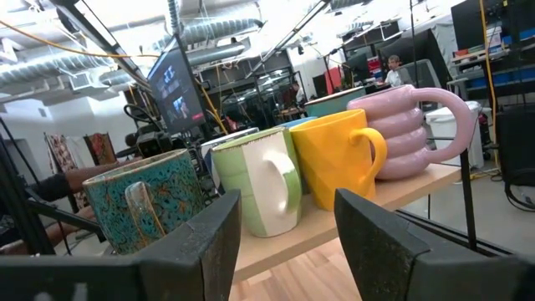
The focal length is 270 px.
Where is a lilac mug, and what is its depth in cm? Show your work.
Pixel: (394, 116)
Edges: (399, 87), (431, 162)
Apparent size = sqrt((431 - 399)**2 + (162 - 87)**2) = 82 px
Physical size ~ 9.4 cm
Depth = focal length * physical size / apparent size = 270 * 9.4 / 82 = 31.0 cm
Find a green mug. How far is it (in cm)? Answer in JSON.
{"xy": [255, 160], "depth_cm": 25.6}
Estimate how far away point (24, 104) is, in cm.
380.0
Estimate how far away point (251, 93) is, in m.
4.44
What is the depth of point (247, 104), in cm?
441.8
